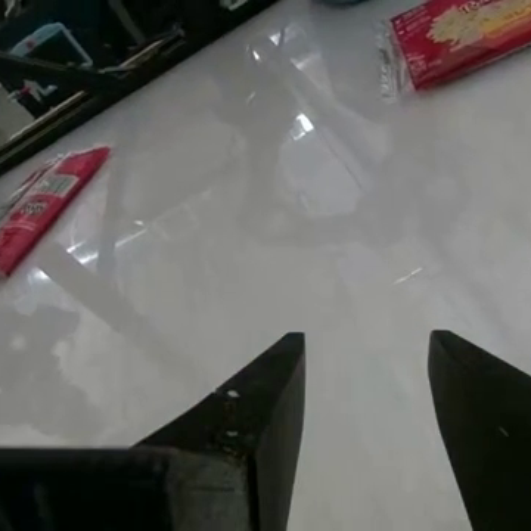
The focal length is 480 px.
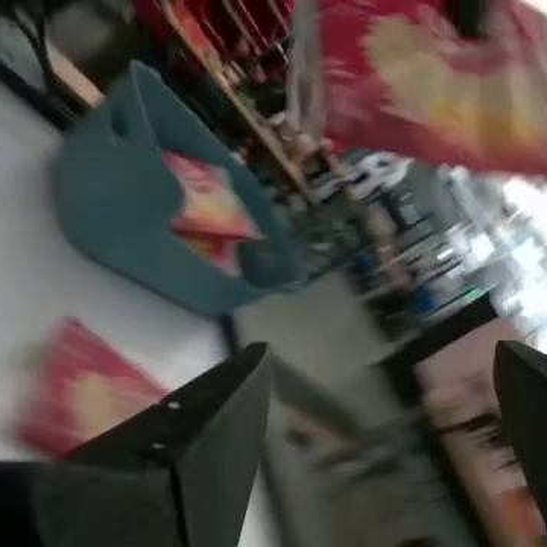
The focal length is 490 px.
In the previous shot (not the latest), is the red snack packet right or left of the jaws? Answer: Right.
